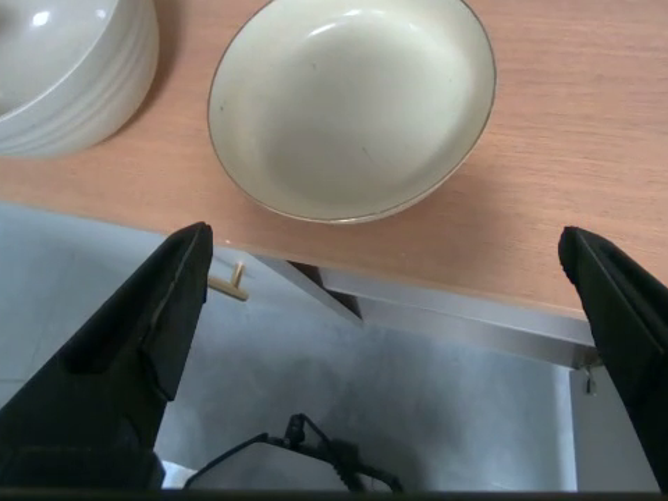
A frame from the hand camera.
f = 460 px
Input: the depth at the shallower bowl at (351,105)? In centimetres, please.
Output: 25.1 cm
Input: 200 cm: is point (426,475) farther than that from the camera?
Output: no
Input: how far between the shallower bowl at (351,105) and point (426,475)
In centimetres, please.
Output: 84.6 cm
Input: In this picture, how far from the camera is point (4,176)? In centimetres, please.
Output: 29.2 cm
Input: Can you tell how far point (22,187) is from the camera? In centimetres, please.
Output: 28.5 cm
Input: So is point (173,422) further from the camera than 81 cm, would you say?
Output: yes
